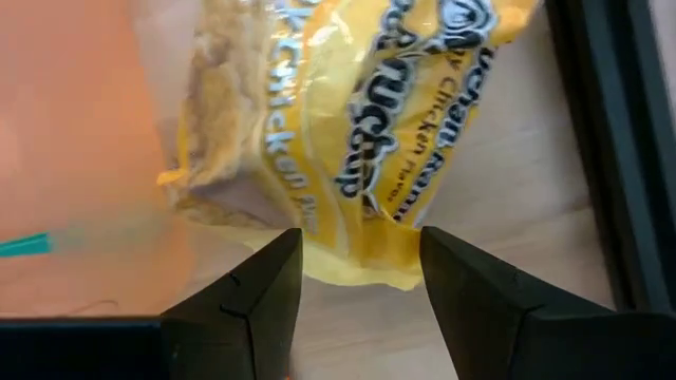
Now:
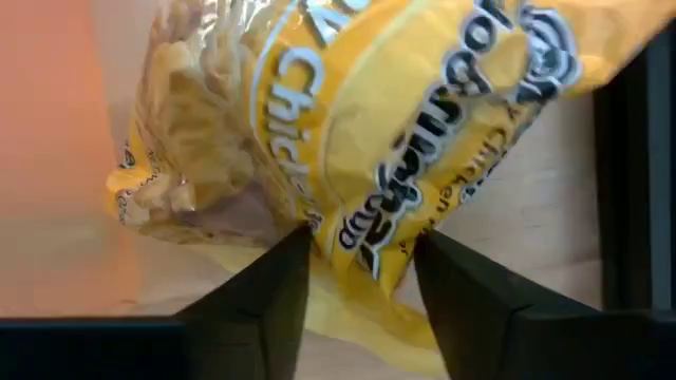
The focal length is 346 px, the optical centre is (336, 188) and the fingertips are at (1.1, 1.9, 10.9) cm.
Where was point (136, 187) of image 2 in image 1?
[176, 179]
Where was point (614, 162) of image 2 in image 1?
[583, 112]
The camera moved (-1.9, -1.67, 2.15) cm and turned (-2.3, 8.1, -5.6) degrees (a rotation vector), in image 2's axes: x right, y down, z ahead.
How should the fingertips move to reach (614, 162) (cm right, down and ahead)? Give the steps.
In image 1: (583, 112)
Lens distortion: small
Without the rotation = (583, 112) rotated by (2.3, -8.1, 5.6) degrees = (523, 125)
Parallax in x = 523 − 614 = -91 px
Pixels from centre = 523 − 336 = 187 px
Depth = (focal length × move right − pixels from centre × move ahead) / parallax = (346 × (-1.9) − 187 × 2.15) / (-91) = (-657.4 − 402.05) / (-91) = -1059.45 / (-91) = 11.6 cm
Right of the camera ≈ 9.5 cm
Down from the camera ≈ -0.9 cm
Offset = (right, down, depth) − fingertips = (9.5, -0.9, 11.6) − (1.1, 1.9, 10.9) = (8.4, -2.8, 0.7) cm
Between the fingers? no
